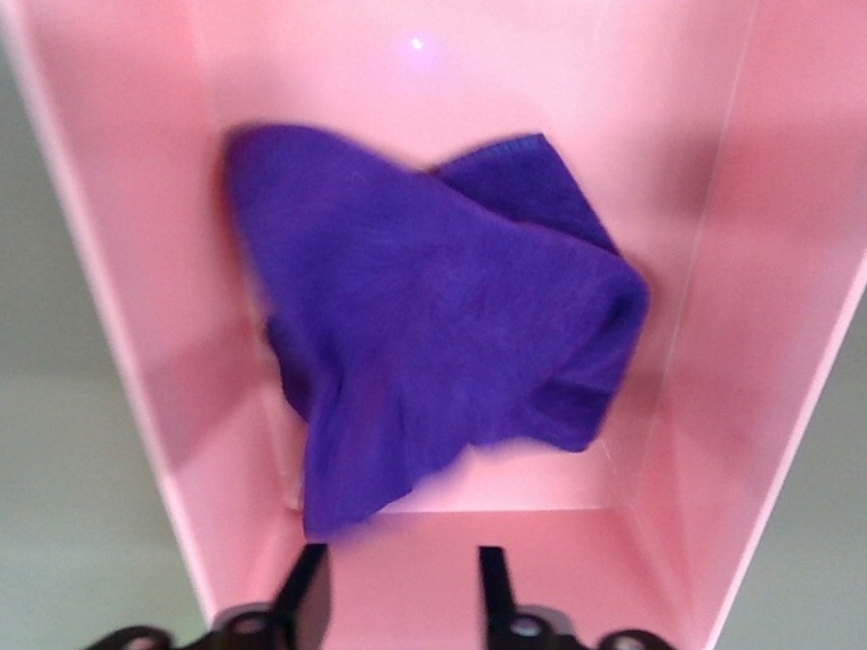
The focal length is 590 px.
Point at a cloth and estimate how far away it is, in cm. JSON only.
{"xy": [458, 303], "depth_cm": 27.5}
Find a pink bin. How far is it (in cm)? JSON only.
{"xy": [740, 137], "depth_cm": 25.3}
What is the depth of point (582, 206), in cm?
27.0
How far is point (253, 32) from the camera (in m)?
0.231
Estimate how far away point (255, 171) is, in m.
0.248
